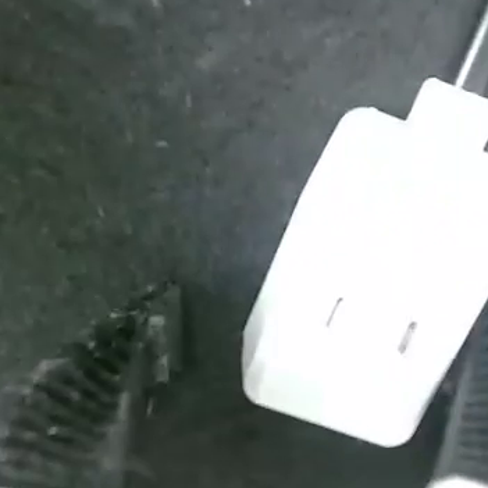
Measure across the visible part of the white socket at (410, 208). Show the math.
Physical size ≈ 6.0 cm
Endpoints: (318, 423), (461, 92)
Size in pixels = √((461 - 318)² + (423 - 92)²) = 361 px
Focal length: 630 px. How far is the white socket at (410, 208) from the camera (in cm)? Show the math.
Distance from the camera = focal length × physical size / size in pixels = 630 × 6.0 / 361 = 10.5 cm
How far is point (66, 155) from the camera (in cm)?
10.8
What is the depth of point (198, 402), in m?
0.123
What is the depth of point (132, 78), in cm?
10.4
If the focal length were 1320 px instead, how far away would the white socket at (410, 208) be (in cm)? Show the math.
Distance from the camera = focal length × physical size / size in pixels = 1320 × 6.0 / 361 = 21.9 cm
